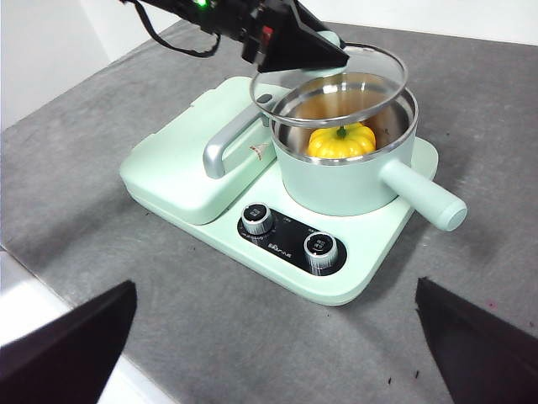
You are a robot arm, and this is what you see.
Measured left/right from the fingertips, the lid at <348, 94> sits 77mm to the right.
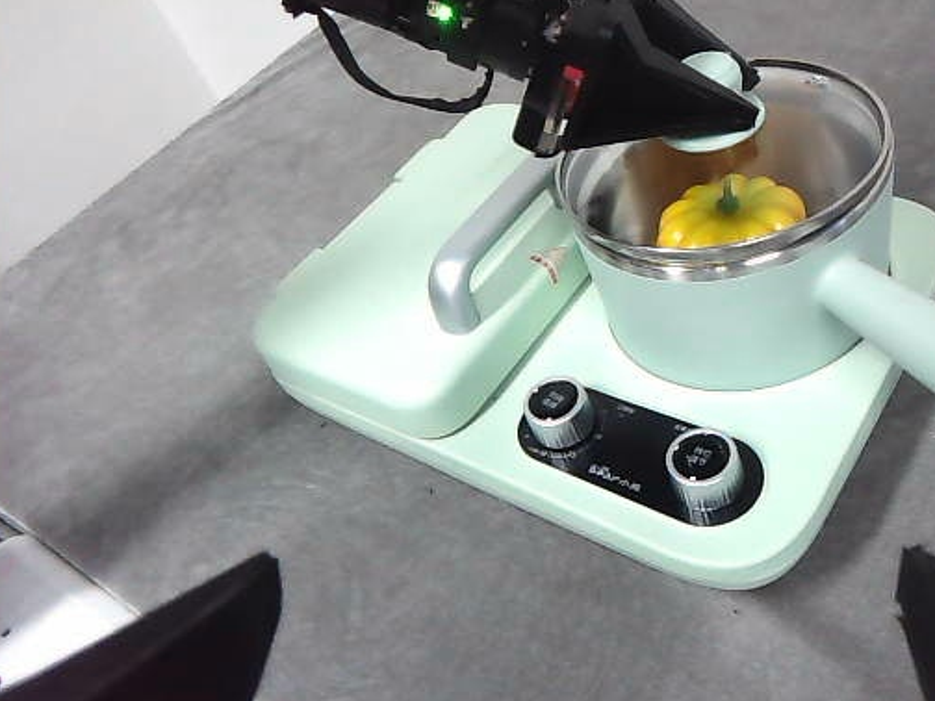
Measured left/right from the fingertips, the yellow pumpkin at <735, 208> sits 75mm to the right.
